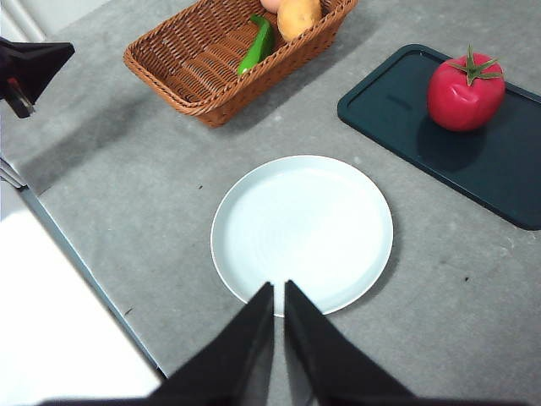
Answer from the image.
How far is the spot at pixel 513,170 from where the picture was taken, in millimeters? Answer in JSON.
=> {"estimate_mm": 397}
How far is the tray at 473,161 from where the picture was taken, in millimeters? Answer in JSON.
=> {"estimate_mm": 410}
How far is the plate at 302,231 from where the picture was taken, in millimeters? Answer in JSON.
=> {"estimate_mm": 402}
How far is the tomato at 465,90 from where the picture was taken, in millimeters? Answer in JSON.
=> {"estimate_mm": 386}
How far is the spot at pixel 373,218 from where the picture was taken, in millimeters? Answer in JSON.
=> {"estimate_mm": 394}
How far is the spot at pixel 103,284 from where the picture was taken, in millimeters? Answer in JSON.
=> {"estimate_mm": 412}
